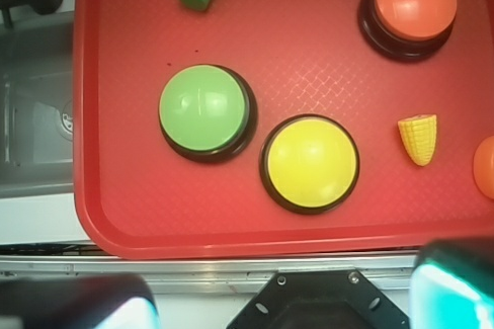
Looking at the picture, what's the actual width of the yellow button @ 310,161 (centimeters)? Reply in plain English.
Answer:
A gripper closing on the yellow button @ 310,161 needs an opening of about 8.5cm.
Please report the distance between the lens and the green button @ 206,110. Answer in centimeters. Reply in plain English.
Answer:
In camera coordinates, the green button @ 206,110 has a depth of 28.3cm.
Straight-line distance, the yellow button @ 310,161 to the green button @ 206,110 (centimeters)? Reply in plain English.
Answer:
Measured in 3D, the distance from the yellow button @ 310,161 to the green button @ 206,110 is 9.8cm.
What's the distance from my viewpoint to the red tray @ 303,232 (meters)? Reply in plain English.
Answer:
Along the camera's viewing axis, the red tray @ 303,232 is 0.304m out.
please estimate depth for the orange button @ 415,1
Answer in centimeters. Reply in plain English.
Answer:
From the lens, the orange button @ 415,1 is about 28.3cm away.
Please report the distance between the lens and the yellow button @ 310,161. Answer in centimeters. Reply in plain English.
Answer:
The yellow button @ 310,161 has a depth from the camera of 27.8cm.
